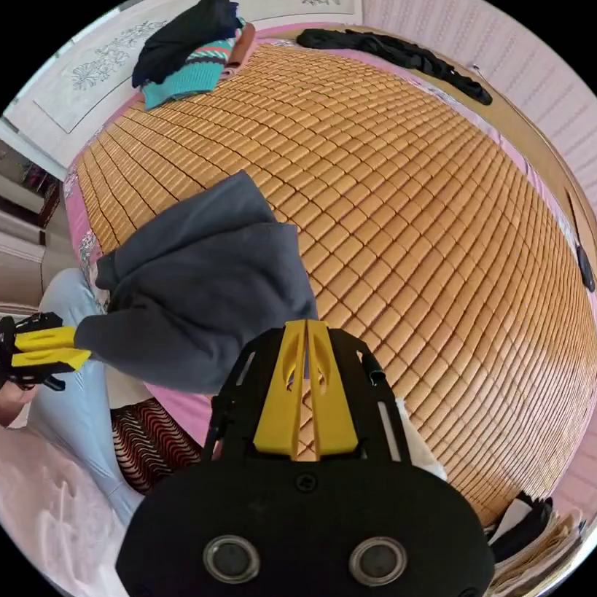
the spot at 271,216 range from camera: 0.224 m
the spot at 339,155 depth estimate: 0.252 m
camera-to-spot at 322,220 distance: 0.233 m
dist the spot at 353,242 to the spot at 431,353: 0.158 m
